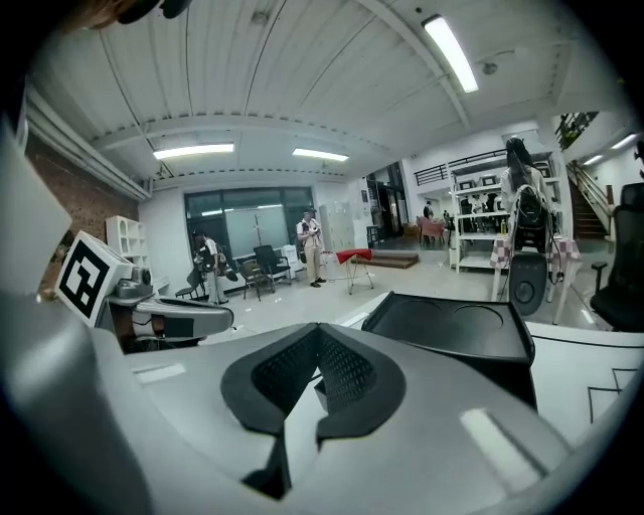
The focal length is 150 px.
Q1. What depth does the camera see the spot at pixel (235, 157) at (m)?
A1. About 2.603 metres.

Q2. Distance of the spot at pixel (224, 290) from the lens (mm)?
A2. The depth is 3191 millimetres.

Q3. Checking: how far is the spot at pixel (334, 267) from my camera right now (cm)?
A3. Maybe 410.8 centimetres.

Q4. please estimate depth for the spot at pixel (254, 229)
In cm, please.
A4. It's roughly 386.0 centimetres from the lens.

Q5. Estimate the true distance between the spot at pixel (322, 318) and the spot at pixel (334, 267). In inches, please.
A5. Roughly 91.6 inches.

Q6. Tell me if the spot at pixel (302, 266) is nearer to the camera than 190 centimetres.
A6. Nope

